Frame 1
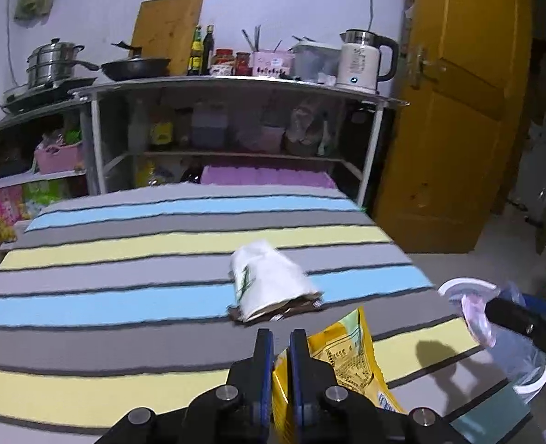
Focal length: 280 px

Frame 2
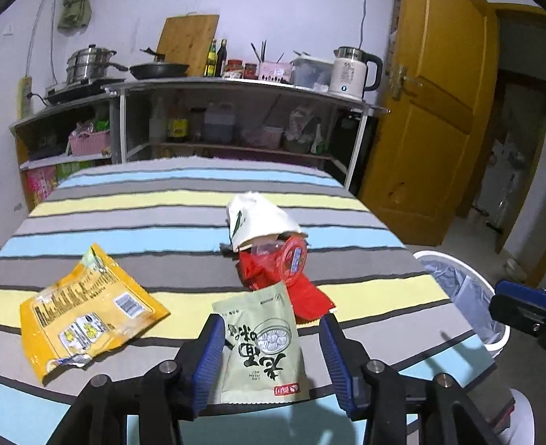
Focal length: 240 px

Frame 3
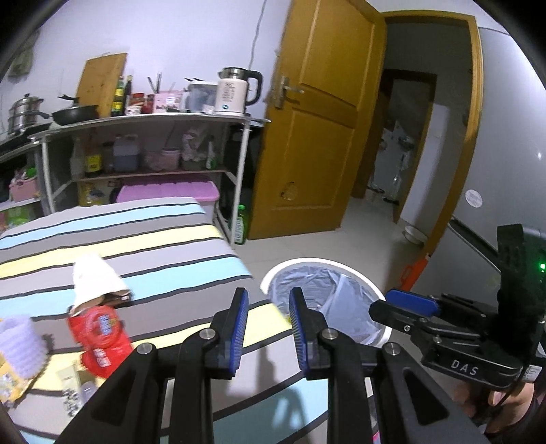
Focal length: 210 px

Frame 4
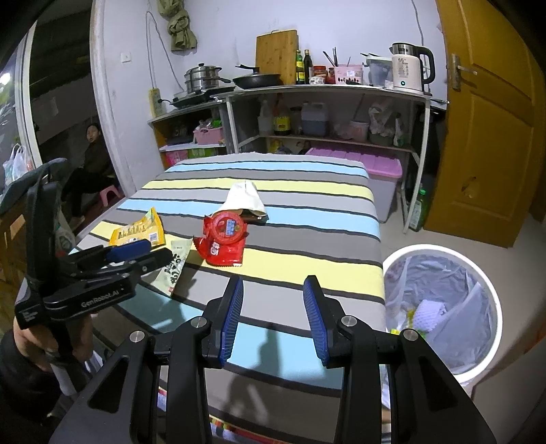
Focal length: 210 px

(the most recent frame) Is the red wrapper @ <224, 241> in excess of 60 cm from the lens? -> no
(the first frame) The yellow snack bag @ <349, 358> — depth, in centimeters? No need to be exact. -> 15
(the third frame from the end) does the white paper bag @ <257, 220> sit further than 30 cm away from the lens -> no
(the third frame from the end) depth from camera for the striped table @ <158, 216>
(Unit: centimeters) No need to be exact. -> 29
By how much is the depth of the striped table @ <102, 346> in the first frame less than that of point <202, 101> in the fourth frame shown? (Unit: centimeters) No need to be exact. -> 86
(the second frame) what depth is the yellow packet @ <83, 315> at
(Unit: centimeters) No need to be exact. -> 13
